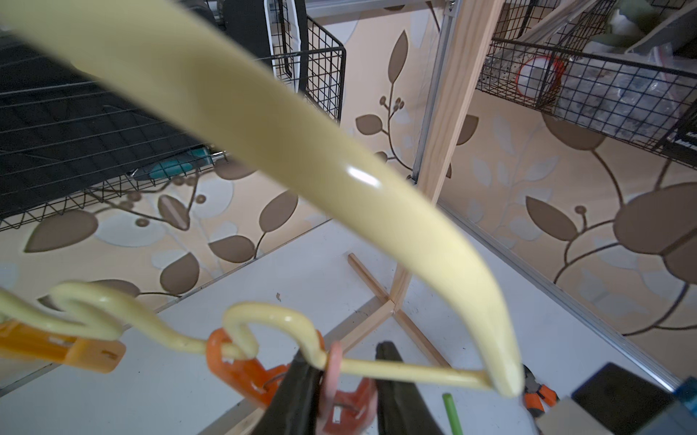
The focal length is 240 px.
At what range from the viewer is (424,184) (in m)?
0.255

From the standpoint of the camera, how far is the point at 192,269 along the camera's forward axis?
19.36 inches

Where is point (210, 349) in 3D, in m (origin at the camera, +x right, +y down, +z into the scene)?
(-0.051, 0.046, 0.090)

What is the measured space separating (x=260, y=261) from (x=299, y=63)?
39.4 centimetres

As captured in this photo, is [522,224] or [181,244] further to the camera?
[522,224]

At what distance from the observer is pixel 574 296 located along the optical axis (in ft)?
1.701

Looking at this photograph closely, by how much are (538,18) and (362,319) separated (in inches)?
21.28

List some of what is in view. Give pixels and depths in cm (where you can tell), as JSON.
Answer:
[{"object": "pink plastic peg", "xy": [335, 361], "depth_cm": 7.8}, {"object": "glossy cream-yellow arched hanger", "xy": [301, 150]}]

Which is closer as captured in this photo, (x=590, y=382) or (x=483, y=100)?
(x=590, y=382)

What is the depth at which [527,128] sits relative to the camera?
47.7cm

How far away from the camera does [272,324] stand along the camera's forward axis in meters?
0.080

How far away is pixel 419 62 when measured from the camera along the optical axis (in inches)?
20.75

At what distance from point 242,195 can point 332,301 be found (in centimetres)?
25.8

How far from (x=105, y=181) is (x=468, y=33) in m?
0.299

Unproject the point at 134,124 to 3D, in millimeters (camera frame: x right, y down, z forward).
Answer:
(-158, -64, 179)

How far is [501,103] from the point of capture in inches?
19.66

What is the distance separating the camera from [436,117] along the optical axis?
21.5 cm

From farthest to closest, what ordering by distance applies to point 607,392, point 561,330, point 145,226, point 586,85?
point 561,330 → point 145,226 → point 586,85 → point 607,392
